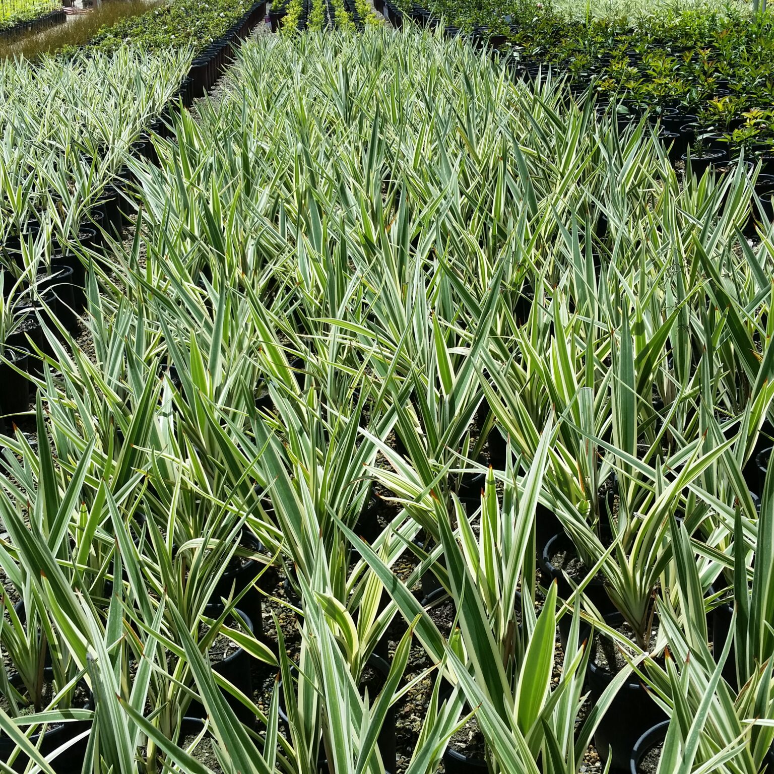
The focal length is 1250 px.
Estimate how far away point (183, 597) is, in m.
1.818
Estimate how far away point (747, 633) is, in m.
1.560
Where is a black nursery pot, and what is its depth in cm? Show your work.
Position in the image: (232, 672)
Opposite edges: (235, 609), (242, 722)
Size in pixels = sqrt((242 - 235)^2 + (722 - 609)^2) = 113 px
True size: about 17.0 cm
Depth = focal length * true size / size in pixels = 1250 * 17.0 / 113 = 188.1 cm
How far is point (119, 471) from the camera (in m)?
1.929
